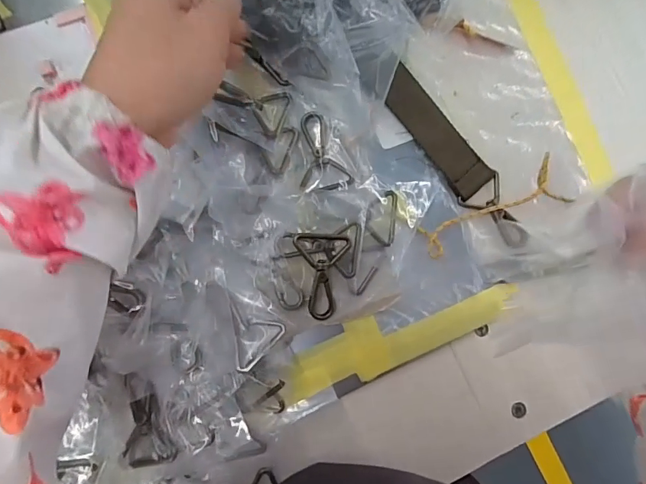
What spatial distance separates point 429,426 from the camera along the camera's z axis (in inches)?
12.76

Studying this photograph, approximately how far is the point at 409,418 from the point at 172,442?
0.172 meters

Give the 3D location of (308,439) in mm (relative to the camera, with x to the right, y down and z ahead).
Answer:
(-11, 146, 312)

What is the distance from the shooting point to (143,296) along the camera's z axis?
27.6 cm

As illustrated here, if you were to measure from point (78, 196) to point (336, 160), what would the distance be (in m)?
0.203

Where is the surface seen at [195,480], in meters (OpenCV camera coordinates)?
(-0.086, 0.160, 0.284)

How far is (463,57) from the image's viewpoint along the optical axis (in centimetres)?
35.7

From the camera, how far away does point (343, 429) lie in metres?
0.318

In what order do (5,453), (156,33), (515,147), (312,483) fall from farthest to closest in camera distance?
(515,147), (312,483), (156,33), (5,453)

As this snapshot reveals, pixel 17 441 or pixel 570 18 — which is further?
pixel 570 18

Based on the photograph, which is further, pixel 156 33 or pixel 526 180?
pixel 526 180

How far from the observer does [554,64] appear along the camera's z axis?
1.211 feet

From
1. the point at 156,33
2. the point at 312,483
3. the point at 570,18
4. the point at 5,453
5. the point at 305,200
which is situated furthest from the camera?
the point at 570,18

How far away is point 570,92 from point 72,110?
0.382 m

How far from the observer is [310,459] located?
1.019ft

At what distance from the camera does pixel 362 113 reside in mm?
334

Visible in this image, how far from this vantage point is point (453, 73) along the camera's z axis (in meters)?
0.356

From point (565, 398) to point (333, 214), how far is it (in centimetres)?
22.9

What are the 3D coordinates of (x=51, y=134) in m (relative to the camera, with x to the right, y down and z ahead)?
(-0.097, -0.038, 0.151)

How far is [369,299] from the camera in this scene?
320mm

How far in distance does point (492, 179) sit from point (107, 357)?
0.318m

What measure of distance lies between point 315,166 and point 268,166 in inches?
1.43
